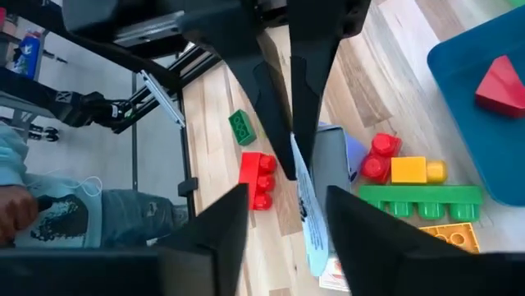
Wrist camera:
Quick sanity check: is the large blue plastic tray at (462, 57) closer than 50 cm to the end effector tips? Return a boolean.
true
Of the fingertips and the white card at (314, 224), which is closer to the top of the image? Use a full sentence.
The fingertips are nearer the top of the image than the white card at (314, 224).
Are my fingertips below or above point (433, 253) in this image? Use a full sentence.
In the image, the fingertips are above point (433, 253).
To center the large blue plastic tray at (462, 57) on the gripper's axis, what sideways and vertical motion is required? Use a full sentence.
Move the gripper 23.0 cm to the right and 4.8 cm up.
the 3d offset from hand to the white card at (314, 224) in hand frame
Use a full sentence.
Getting the fingertips onto the white card at (314, 224) requires moving 1.1 cm to the right, 1.1 cm down and 0.5 cm back.
